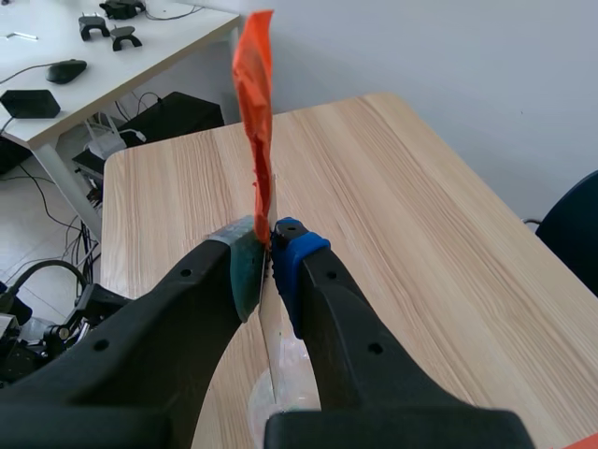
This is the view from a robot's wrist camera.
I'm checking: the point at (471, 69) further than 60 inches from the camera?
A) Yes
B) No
B
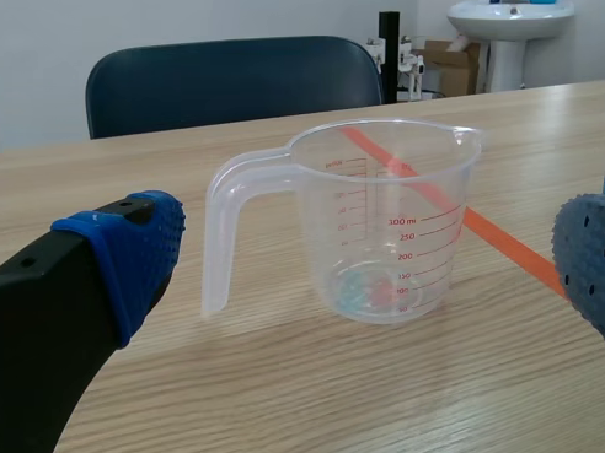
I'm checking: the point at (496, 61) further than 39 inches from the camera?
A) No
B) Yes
B
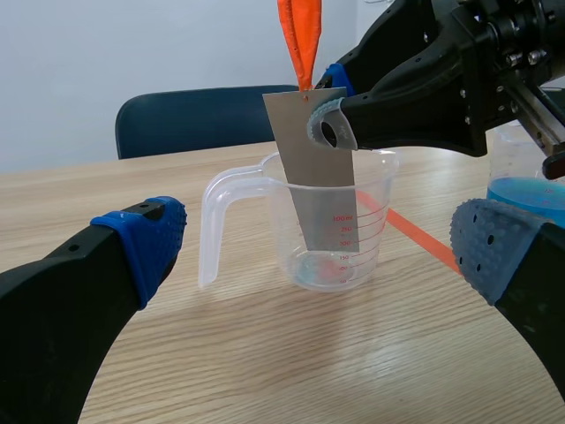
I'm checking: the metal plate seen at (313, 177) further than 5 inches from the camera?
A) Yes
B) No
A
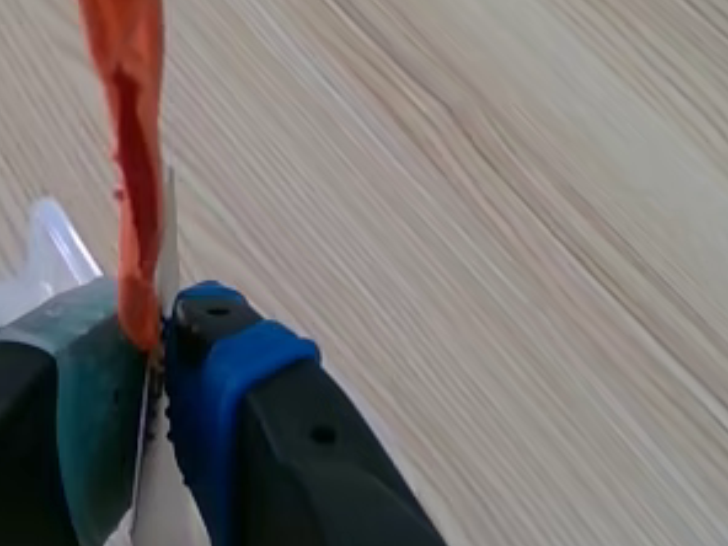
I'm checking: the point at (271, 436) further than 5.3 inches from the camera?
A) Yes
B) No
B
